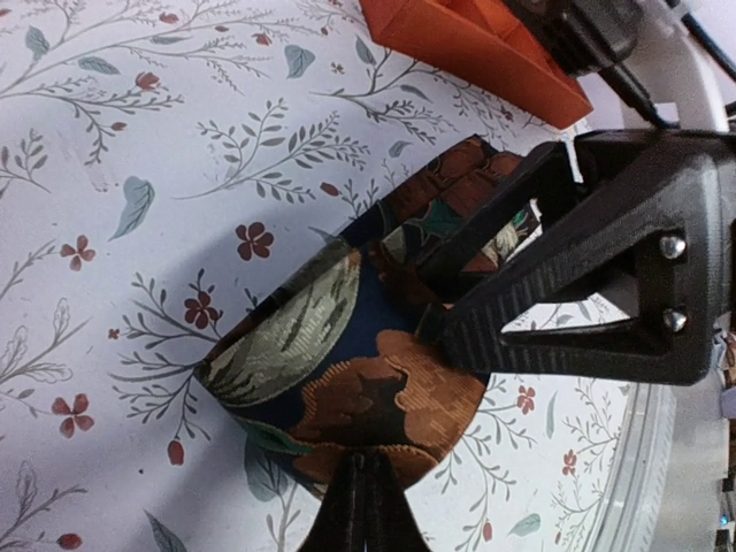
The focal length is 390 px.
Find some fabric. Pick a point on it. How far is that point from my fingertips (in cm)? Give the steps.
Where the fingertips would meet: at (366, 468), depth ≈ 9.4 cm
Fabric: at (330, 376), depth ≈ 9.0 cm
Forward = object depth - fingertip depth = 9.0 - 9.4 = -0.4 cm
Right of the fingertips ≈ -0.8 cm
Down from the fingertips ≈ -2.7 cm
Distance = √(forward² + right² + down²) = √((-0.4)² + (-0.8)² + (-2.7)²) = 2.8 cm
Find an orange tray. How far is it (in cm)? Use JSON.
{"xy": [472, 39], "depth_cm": 25.9}
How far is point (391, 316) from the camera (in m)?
0.101
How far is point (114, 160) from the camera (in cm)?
12.8
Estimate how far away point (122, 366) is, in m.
0.108
